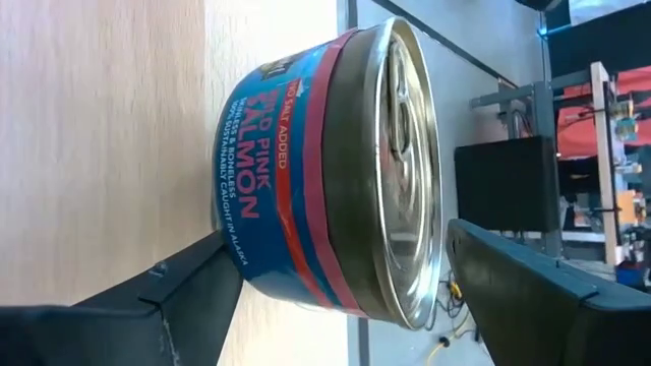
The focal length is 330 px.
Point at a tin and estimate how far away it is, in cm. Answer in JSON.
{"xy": [327, 193], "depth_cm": 7.3}
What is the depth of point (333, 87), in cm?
7.7
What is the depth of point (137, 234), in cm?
13.2
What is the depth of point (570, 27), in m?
3.754
